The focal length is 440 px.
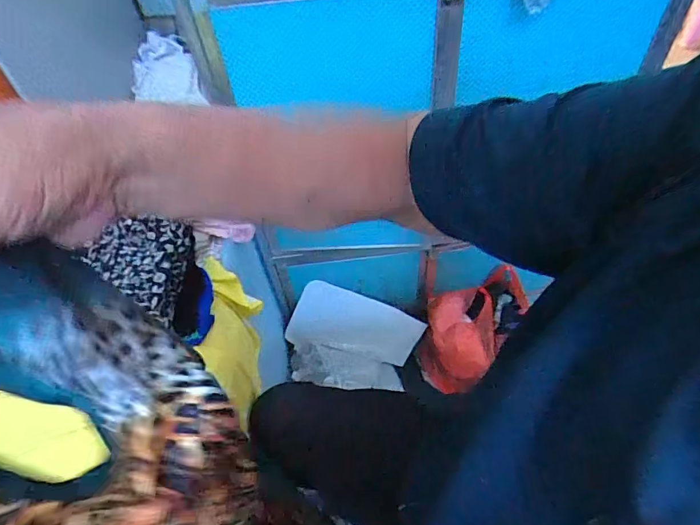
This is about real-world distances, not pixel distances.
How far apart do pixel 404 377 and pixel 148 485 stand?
1101 millimetres

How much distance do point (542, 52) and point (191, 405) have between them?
0.719 metres

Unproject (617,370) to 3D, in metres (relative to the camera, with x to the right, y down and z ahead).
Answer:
(0.133, 0.054, 0.218)

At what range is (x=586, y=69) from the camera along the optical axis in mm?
745

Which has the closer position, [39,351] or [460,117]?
[39,351]

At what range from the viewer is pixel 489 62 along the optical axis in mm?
669

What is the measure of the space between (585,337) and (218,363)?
0.541 meters

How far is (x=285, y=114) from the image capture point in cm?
84.9

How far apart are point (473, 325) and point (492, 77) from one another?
1.995 ft

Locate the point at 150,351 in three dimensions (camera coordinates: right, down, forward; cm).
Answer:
(-9.9, 4.4, 21.6)

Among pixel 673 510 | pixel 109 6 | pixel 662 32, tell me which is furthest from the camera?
pixel 109 6

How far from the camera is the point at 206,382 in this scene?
231mm

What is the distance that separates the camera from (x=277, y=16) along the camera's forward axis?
0.642m

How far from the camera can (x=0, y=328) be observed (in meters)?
0.171

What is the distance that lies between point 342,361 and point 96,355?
104.8cm

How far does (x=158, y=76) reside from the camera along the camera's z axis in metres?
0.900

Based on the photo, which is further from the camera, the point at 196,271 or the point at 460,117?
the point at 196,271

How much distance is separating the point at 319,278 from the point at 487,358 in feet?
1.519

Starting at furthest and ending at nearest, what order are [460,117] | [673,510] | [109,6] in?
[109,6] → [460,117] → [673,510]

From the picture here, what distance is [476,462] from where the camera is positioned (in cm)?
33.6

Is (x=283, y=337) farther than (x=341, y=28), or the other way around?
(x=283, y=337)

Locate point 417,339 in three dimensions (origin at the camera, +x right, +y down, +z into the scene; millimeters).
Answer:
(186, 213, 1202)

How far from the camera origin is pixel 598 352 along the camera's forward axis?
229 mm
